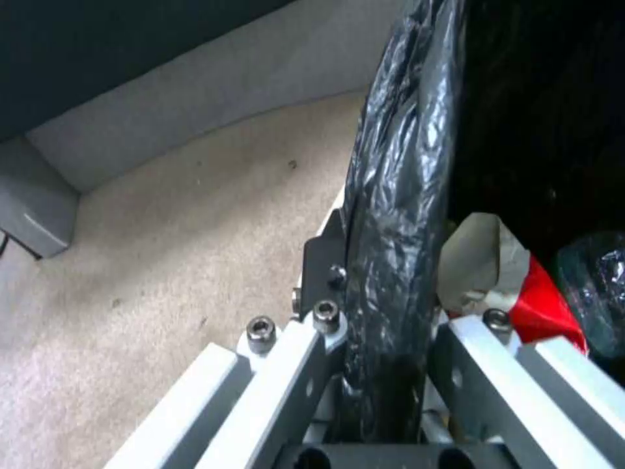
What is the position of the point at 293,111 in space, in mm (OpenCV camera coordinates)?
(-32, -182, 615)

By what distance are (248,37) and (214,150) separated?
6.81 inches

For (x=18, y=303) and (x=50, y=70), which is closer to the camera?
(x=50, y=70)

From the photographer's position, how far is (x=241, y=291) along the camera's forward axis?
43.2 centimetres

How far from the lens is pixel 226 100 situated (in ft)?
1.997

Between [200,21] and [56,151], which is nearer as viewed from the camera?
[200,21]

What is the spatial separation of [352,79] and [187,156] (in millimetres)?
341

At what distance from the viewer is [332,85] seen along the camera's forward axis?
0.603 m

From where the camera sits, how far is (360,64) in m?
0.573

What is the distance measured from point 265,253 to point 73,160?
436mm

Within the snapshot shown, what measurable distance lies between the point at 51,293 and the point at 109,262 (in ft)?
0.363

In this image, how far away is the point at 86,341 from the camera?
46.5cm

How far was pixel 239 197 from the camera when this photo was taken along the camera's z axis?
53.4 centimetres

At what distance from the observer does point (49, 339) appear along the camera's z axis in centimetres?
48.7

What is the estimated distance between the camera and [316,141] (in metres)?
0.554

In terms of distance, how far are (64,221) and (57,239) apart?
0.107 ft

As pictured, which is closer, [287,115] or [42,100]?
[42,100]

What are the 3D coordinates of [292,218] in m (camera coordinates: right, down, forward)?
(-0.026, -0.019, 0.474)

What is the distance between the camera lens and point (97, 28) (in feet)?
1.298

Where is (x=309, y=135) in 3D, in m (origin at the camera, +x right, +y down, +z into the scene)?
(-0.001, -0.135, 0.570)

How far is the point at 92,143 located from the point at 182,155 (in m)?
0.162
